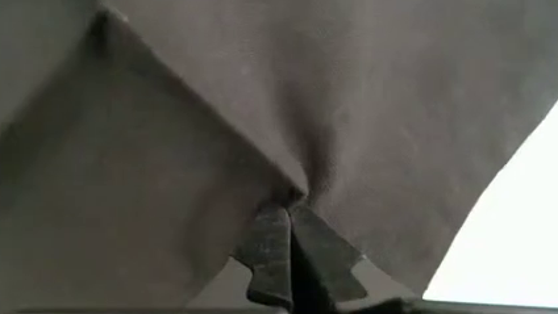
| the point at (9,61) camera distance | 94 mm |
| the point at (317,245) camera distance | 81 mm |
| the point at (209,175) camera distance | 118 mm |
